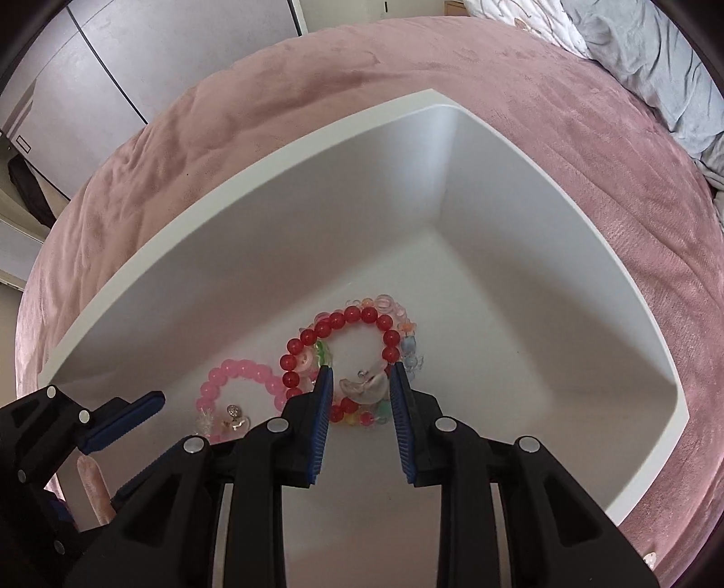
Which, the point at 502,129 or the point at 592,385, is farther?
the point at 502,129

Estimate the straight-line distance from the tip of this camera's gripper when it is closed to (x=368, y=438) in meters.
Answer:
0.046

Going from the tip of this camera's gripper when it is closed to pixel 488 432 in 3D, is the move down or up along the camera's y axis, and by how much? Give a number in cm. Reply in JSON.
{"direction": "down", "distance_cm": 4.1}

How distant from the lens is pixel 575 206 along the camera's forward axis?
0.071 meters

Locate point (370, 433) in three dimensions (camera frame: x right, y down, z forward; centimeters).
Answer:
(0.5, 7.6, 14.6)

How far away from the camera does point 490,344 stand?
154mm

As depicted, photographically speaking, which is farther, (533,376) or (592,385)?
(533,376)

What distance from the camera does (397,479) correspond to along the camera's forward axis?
13.6 cm

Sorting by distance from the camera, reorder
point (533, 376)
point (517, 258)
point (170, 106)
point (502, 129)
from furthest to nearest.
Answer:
point (170, 106) → point (502, 129) → point (533, 376) → point (517, 258)

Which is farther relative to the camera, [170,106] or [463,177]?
[170,106]

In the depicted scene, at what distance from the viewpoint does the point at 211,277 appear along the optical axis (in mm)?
111

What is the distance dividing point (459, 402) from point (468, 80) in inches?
13.45

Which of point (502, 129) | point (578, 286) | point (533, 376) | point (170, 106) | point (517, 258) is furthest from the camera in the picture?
point (170, 106)

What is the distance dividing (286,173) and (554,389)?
180 millimetres

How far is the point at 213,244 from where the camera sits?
0.097m

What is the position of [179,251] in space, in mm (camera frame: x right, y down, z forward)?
(-69, -19, 88)

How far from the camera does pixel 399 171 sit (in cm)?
12.0

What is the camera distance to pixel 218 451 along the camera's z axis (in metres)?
0.067

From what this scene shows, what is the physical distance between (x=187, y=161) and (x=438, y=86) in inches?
11.15

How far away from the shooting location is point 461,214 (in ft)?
0.468

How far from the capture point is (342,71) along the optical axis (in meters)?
0.243

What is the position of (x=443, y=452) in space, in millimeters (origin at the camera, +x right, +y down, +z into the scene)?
(23, 43, 67)

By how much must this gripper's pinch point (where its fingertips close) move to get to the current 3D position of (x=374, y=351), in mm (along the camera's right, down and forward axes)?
(6, -7, 31)

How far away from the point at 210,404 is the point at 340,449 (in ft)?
0.305

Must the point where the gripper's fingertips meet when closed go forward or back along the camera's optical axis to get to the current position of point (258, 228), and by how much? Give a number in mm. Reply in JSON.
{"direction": "back", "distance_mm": 25}

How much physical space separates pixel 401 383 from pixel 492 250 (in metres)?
0.088

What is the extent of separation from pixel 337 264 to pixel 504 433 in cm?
14.4
